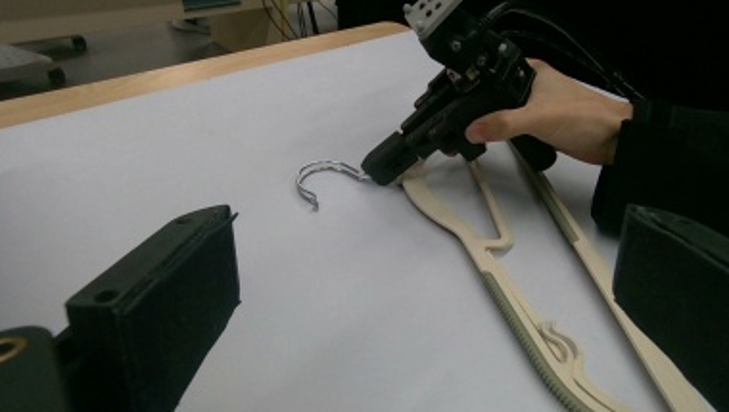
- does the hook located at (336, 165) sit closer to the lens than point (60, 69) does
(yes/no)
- Yes
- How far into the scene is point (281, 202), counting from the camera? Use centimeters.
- 30.9 centimeters
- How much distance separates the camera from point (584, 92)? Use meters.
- 0.291 meters
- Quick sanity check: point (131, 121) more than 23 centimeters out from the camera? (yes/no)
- Yes
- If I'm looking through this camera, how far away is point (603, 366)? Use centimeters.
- 22.4 centimeters
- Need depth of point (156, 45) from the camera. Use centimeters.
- 198.1 centimeters
